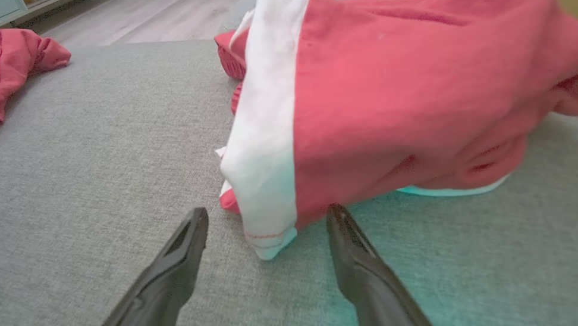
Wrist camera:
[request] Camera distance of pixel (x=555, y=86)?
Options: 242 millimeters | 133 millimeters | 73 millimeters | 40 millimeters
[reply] 133 millimeters
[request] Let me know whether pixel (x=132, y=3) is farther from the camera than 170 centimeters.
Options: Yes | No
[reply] Yes
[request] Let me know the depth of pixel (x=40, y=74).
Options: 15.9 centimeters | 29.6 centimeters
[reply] 29.6 centimeters
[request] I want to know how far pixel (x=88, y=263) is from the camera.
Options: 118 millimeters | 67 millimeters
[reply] 118 millimeters
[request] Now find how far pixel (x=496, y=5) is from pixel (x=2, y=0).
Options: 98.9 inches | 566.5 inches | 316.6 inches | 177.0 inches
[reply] 98.9 inches
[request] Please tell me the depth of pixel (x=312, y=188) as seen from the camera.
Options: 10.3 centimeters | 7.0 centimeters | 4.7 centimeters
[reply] 10.3 centimeters
